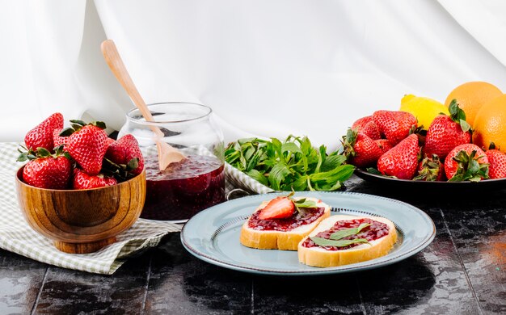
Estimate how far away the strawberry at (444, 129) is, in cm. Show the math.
Opposite edges: (423, 152), (468, 124)
Real size: about 14.2 cm
Size in pixels = sqrt((468 - 423)^2 + (152 - 124)^2) = 53 px
Focal length: about 820 px
Distance from the camera = focal length * real size / size in pixels = 820 * 14.2 / 53 = 219.7 cm
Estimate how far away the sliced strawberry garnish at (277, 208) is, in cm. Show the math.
Opposite edges: (259, 212), (295, 210)
Real size: about 8.0 cm
Size in pixels = sqrt((295 - 259)^2 + (212 - 210)^2) = 36 px
Distance from the camera = focal length * real size / size in pixels = 820 * 8.0 / 36 = 182.2 cm
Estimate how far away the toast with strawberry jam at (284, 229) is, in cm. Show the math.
Opposite edges: (240, 242), (329, 207)
Real size: about 21.3 cm
Size in pixels = sqrt((329 - 240)^2 + (242 - 207)^2) = 96 px
Distance from the camera = focal length * real size / size in pixels = 820 * 21.3 / 96 = 181.9 cm
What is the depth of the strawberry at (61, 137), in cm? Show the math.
Opposite edges: (59, 128), (59, 146)
Real size: about 3.9 cm
Size in pixels = 146 - 128 = 18 px
Distance from the camera = focal length * real size / size in pixels = 820 * 3.9 / 18 = 177.7 cm
